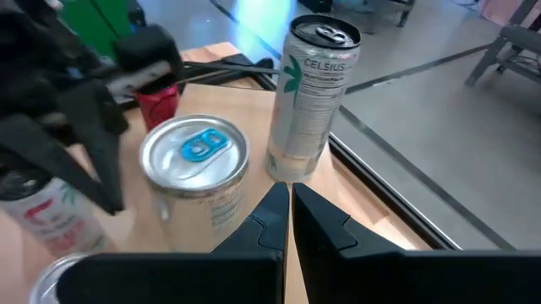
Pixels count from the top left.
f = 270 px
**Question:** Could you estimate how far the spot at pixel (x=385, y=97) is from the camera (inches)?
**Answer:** 86.3 in

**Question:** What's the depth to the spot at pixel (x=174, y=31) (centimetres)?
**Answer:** 245.0 cm

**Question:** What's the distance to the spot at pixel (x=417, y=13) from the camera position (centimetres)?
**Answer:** 362.0 cm

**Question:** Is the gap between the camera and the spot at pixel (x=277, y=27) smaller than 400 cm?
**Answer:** yes

